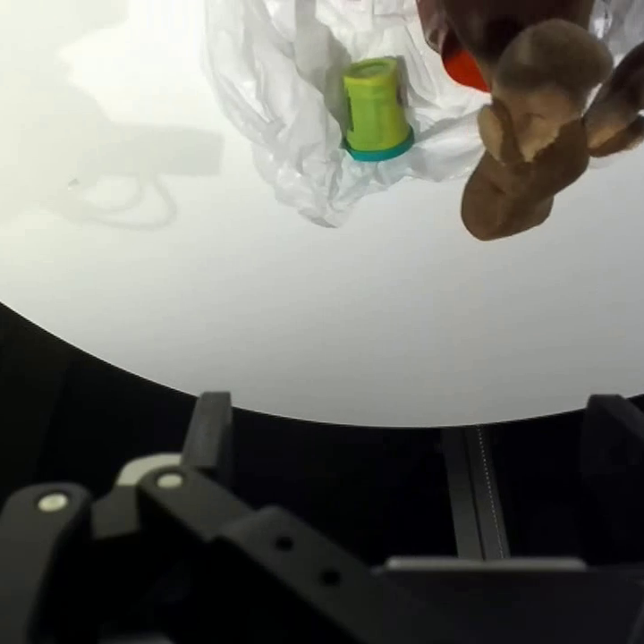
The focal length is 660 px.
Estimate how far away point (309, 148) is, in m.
0.425
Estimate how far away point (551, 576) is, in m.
0.095
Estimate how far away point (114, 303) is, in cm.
67.1
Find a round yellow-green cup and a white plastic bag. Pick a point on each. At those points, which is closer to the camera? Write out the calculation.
Round yellow-green cup: pixel (379, 135), depth ~ 44.9 cm
White plastic bag: pixel (284, 43), depth ~ 38.5 cm
Compare the depths: 38.5 < 44.9
Answer: white plastic bag
